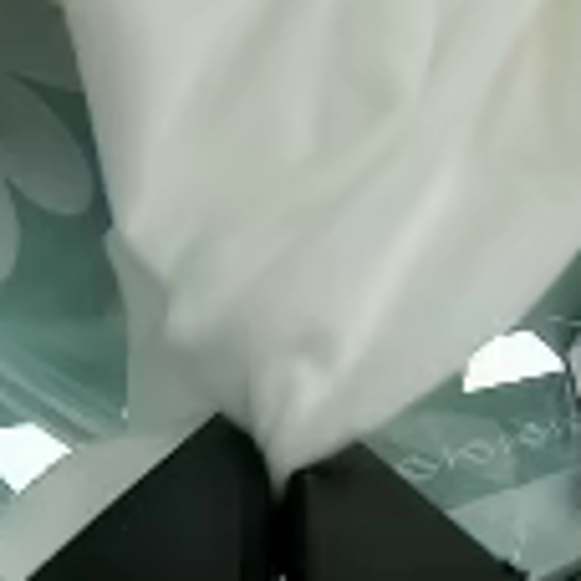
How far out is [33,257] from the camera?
21.2cm

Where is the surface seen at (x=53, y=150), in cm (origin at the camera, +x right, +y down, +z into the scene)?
(-4.0, -2.4, 20.7)

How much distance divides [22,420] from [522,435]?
0.210 m

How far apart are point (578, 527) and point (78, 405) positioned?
27.6 centimetres

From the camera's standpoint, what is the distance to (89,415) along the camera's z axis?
23.7cm

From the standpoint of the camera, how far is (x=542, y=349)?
38.2 cm

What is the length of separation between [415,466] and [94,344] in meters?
0.140

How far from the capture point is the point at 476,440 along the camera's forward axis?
369mm

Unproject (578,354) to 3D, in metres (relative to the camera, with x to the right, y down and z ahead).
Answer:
(0.094, 0.021, 0.399)

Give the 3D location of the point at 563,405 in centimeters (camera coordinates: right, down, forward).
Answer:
(9.1, 3.8, 40.8)

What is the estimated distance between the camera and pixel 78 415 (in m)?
0.235

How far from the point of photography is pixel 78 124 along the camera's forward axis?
0.209 metres

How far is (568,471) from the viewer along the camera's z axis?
43.3 cm

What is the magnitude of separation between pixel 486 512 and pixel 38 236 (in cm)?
22.4

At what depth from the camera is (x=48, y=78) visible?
201 mm

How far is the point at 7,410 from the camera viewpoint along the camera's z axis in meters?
0.220
